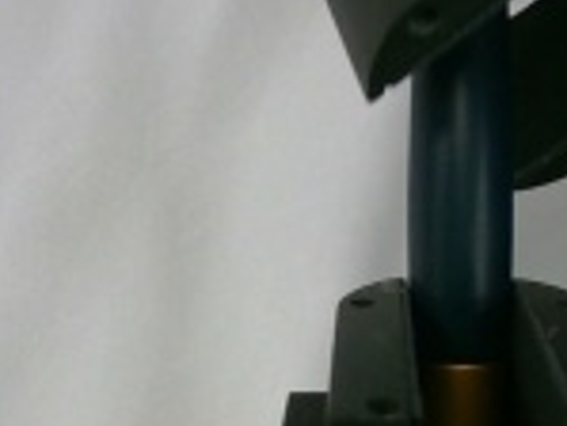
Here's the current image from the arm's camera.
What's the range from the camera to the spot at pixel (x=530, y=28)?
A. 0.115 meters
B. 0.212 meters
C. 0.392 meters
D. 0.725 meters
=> A. 0.115 meters
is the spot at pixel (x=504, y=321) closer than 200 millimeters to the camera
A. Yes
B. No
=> A. Yes
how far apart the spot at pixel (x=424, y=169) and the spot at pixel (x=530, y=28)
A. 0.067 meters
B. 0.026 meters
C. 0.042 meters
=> C. 0.042 meters
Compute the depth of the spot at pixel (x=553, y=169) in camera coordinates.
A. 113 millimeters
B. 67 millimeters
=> A. 113 millimeters
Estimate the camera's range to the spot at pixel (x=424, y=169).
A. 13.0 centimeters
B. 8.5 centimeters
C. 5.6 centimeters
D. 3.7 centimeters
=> B. 8.5 centimeters
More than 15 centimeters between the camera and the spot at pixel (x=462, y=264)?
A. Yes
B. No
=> B. No
